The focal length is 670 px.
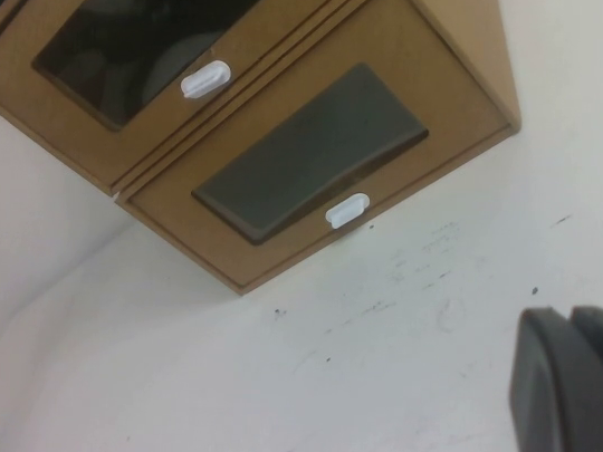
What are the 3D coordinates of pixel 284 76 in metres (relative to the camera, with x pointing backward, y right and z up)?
(-0.447, -0.011, 0.099)

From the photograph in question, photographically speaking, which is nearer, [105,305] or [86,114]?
[86,114]

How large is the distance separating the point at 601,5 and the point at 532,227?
0.199 metres

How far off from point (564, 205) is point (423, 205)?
12.2cm

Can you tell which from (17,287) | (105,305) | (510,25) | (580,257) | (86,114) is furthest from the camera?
(17,287)

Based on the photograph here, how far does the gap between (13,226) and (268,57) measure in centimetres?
74.1

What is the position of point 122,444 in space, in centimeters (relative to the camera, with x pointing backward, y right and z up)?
(-61.7, -16.2, -19.9)

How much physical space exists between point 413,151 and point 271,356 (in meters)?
0.189

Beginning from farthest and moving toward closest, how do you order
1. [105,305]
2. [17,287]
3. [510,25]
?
1. [17,287]
2. [105,305]
3. [510,25]

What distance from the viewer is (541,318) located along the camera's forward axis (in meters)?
0.109

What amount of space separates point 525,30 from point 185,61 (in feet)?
0.908

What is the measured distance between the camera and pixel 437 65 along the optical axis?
438mm

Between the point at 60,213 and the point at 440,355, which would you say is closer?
the point at 440,355

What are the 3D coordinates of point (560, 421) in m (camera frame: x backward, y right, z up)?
(-0.084, 0.032, -0.024)

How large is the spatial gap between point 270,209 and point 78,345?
46.9 centimetres

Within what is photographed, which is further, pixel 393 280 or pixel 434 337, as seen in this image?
pixel 393 280

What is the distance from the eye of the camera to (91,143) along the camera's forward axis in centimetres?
50.2

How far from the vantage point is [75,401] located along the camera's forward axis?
776mm

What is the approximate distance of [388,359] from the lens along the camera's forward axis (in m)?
0.417

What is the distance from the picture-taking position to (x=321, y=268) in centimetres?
54.5

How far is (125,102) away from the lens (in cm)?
47.3

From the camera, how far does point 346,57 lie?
17.15 inches

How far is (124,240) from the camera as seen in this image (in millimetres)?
1037
